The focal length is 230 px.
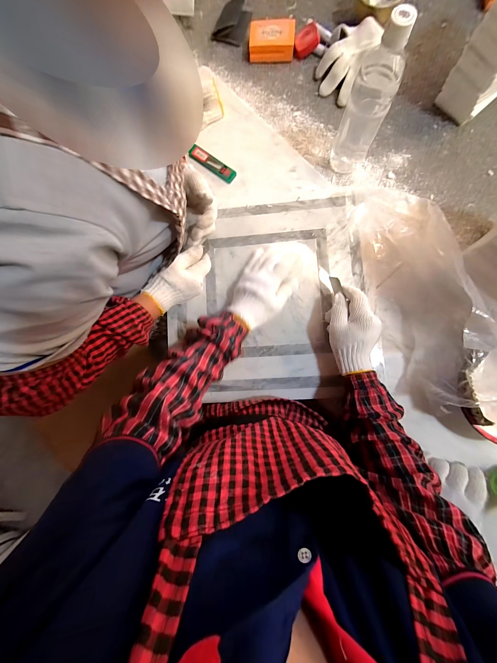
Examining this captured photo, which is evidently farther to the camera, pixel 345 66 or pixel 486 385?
pixel 345 66

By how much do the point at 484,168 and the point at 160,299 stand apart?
66.9 cm

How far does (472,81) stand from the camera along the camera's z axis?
1.342ft

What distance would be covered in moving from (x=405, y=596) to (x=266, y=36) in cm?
84.4

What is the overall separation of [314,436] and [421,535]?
143mm

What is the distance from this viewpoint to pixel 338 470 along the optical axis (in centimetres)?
16.7

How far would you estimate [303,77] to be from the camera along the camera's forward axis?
49.9 centimetres

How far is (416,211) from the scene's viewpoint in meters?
0.441

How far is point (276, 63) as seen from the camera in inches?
19.98

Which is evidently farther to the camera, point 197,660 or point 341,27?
point 341,27

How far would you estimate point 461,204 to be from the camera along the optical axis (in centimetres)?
45.7

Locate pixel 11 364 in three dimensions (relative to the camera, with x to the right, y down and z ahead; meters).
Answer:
(-0.184, 0.026, 0.180)

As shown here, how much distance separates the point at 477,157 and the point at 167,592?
2.541ft

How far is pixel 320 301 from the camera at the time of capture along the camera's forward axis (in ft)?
1.430

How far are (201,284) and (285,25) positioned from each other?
57.1cm

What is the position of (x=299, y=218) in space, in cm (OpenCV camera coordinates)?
(10.0, -22.0, 45.3)

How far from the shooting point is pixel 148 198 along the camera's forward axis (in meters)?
0.212

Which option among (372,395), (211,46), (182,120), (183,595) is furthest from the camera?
(211,46)

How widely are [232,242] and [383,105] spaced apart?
30.8 cm

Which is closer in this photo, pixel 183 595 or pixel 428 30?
pixel 183 595

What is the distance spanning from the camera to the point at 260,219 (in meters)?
0.460

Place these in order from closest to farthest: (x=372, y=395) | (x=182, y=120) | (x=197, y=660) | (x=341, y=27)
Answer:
(x=197, y=660), (x=182, y=120), (x=372, y=395), (x=341, y=27)

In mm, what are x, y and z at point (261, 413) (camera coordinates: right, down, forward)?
(22, 136, 386)
